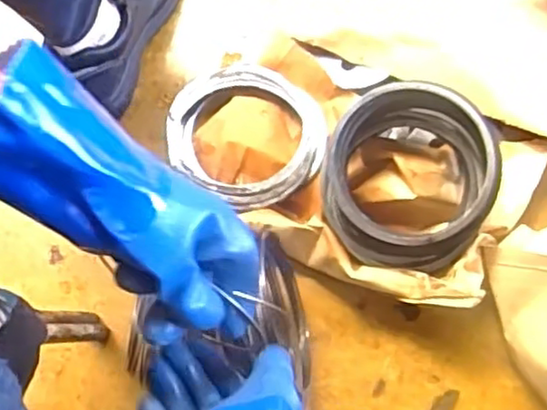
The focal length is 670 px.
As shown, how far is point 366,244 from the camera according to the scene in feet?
2.333

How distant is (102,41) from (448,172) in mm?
408

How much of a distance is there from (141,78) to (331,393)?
43.5 centimetres

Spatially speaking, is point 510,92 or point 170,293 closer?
point 170,293

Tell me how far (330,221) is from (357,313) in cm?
11.0

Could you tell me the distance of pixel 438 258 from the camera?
687 mm

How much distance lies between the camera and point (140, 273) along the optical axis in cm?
43.8

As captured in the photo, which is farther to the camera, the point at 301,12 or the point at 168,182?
the point at 301,12

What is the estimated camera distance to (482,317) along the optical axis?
74.1 cm

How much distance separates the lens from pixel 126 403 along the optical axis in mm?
733

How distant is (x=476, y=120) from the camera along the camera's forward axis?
677 millimetres

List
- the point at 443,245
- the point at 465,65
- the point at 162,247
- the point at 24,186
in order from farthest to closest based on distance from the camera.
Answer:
the point at 465,65 → the point at 443,245 → the point at 162,247 → the point at 24,186

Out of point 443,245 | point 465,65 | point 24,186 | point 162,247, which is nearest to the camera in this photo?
point 24,186

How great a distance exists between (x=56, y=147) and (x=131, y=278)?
0.112 metres

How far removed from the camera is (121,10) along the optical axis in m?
0.740

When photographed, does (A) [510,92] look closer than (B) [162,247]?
No

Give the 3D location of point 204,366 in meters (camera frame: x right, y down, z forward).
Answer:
(-0.054, 0.126, 0.527)

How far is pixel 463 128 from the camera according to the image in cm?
69.3

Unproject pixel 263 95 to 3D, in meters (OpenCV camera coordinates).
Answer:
(-0.012, -0.131, 0.807)

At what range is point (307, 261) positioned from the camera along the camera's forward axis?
737mm

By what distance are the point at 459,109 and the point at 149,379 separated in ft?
1.325

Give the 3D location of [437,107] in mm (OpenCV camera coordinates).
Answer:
(170, -101, 693)

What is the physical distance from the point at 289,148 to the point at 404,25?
0.200m
